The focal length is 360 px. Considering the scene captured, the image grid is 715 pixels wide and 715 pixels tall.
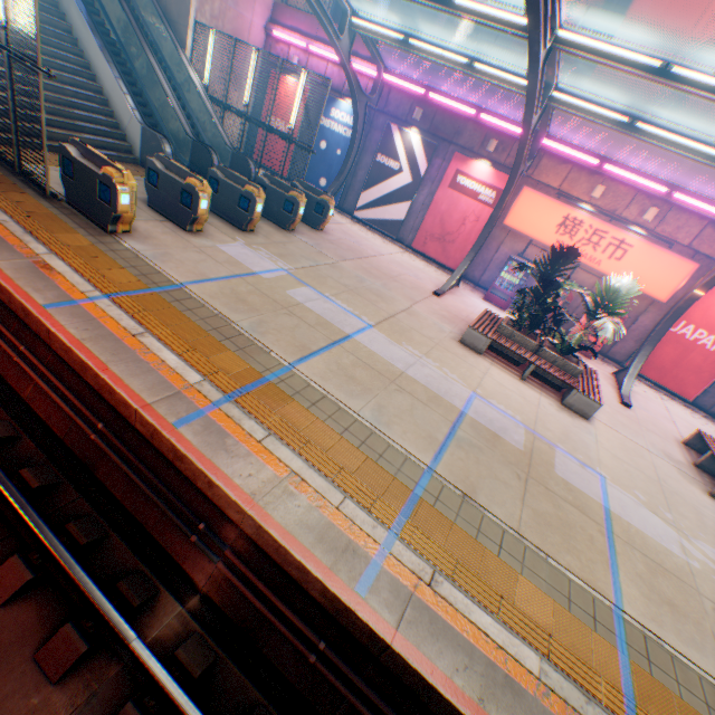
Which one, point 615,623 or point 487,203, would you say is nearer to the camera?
point 615,623

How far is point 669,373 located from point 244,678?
55.7 ft

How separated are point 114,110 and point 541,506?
17166 millimetres

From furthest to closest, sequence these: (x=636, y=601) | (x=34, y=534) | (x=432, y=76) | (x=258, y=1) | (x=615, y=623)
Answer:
(x=258, y=1) > (x=432, y=76) > (x=636, y=601) > (x=615, y=623) > (x=34, y=534)

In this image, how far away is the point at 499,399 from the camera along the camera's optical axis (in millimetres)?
8594

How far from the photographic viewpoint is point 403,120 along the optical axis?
1594 centimetres

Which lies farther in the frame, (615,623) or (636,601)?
(636,601)

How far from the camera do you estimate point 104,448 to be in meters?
4.89

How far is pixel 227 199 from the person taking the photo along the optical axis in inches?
437

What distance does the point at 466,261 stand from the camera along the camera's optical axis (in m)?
14.6

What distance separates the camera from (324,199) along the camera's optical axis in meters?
13.9

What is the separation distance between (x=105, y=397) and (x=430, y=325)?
27.2ft

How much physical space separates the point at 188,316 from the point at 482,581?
6256 millimetres

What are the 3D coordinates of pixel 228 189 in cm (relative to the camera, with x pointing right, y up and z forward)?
(-396, 516, 1096)

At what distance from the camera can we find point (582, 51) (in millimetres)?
7555

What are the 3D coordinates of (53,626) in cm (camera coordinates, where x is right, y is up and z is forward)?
(-310, -274, 364)

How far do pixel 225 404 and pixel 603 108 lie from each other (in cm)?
1230

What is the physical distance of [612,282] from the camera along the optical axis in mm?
9711

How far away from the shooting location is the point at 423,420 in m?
6.72

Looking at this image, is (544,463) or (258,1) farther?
(258,1)

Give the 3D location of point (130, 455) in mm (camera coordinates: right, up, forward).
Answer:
(-3033, -1304, 4770)

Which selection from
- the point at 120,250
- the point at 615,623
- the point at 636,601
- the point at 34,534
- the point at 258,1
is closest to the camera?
the point at 34,534

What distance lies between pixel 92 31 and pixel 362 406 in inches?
619
